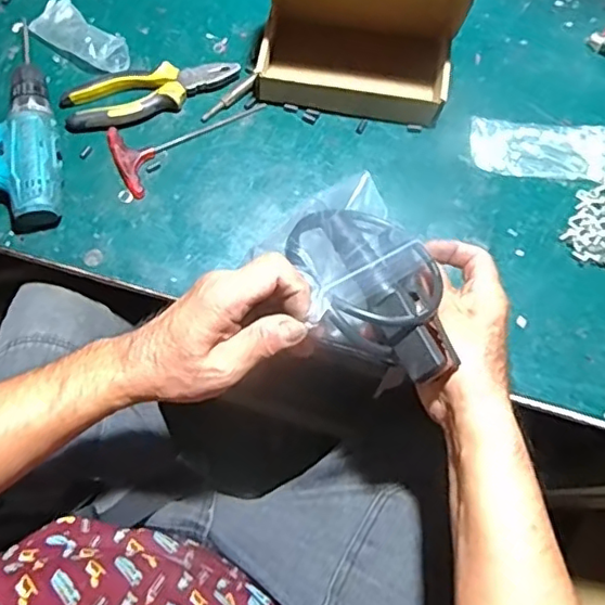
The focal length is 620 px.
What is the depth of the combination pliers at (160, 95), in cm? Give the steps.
Edges: (65, 118), (242, 68)
True size across the view: about 20.9 cm
Size in the image = sqrt((242 - 65)^2 + (118 - 68)^2) = 184 px
Distance from the camera = focal length * true size / size in the image = 620 * 20.9 / 184 = 70.4 cm
